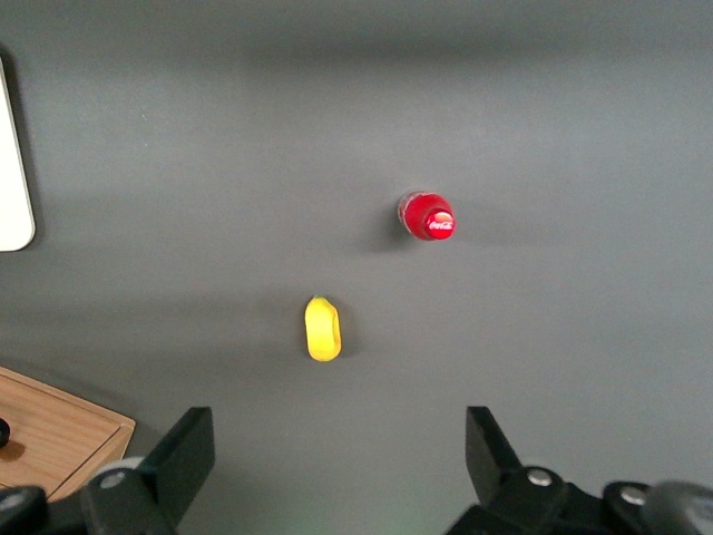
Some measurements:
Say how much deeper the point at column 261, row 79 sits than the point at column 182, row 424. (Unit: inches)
16.1
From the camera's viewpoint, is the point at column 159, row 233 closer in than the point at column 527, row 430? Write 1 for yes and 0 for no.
1
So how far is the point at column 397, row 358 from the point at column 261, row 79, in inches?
15.9
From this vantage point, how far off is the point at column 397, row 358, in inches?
24.5
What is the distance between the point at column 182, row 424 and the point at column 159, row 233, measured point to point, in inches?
19.7
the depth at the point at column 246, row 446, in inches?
25.4
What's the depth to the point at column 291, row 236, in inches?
22.7
